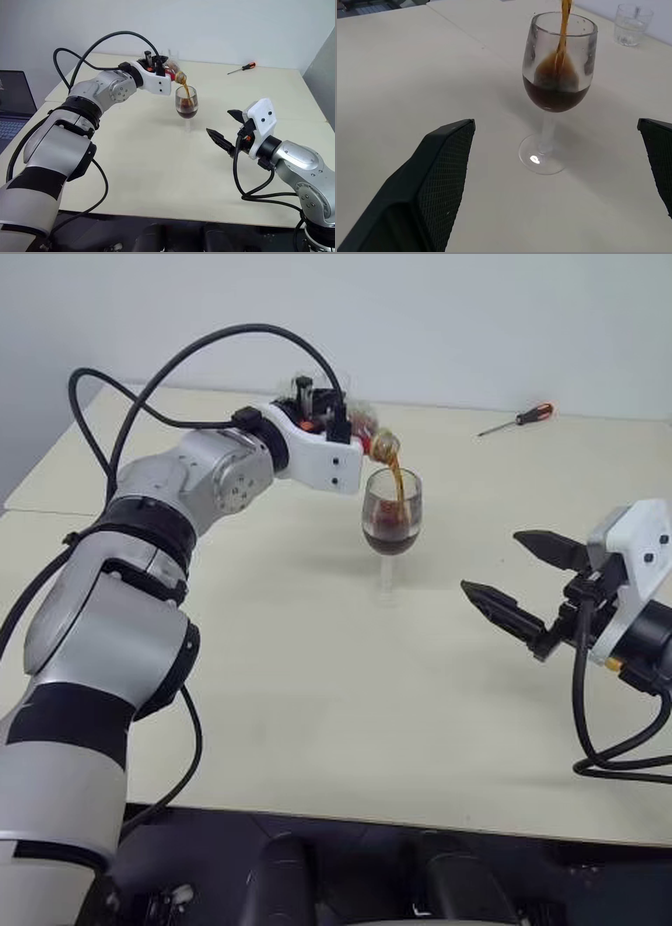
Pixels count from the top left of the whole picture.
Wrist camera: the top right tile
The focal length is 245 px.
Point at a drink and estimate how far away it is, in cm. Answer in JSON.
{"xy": [557, 95], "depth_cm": 22.6}
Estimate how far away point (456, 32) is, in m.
0.58
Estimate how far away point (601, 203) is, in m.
0.28
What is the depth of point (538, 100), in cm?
23.7
